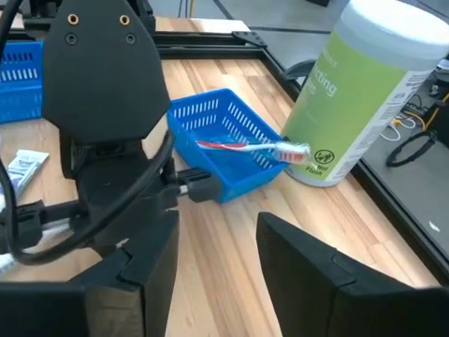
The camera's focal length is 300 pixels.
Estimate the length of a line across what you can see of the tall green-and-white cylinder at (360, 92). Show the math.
Real span ≈ 10.5 cm
Opposite edges: (318, 58), (392, 118)
Span in the image = √((392 - 318)² + (118 - 58)²) = 95 px
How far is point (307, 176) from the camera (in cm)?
40.5
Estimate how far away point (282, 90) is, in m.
0.570
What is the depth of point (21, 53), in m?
0.433
